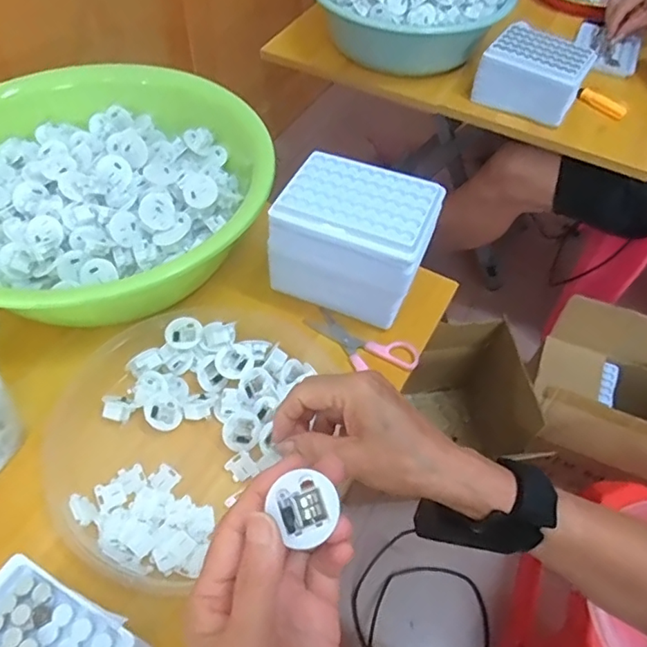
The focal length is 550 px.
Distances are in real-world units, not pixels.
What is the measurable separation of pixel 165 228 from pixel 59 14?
0.509 meters

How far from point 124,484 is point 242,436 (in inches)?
3.89

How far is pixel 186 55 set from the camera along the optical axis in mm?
1024

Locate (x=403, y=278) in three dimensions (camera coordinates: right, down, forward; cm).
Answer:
(6.6, -3.7, 44.9)

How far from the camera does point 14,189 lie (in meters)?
0.526

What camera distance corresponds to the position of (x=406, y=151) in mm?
1400

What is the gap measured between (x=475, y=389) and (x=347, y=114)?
804 mm

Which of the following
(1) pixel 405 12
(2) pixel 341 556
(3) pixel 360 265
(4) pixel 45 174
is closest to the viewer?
(2) pixel 341 556

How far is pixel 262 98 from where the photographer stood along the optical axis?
1.282 metres

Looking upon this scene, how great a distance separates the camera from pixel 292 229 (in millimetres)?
453

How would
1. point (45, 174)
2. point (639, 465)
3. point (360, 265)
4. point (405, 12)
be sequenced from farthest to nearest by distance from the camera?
point (639, 465) > point (405, 12) > point (45, 174) > point (360, 265)

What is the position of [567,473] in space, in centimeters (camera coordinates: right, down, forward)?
(41.7, 25.6, 93.3)

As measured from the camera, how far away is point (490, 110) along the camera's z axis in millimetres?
747

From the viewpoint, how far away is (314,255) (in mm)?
472

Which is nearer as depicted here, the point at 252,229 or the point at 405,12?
the point at 252,229

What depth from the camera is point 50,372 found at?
0.499 m

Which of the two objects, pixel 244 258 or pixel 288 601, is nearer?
pixel 288 601

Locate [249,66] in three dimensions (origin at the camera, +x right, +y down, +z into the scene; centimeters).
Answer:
(-16.6, -57.5, 122.0)

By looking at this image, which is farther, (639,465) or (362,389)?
(639,465)

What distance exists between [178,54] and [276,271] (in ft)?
2.288

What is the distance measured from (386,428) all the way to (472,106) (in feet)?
1.917

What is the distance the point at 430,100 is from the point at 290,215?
1.392ft

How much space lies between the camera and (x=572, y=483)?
94.8 cm
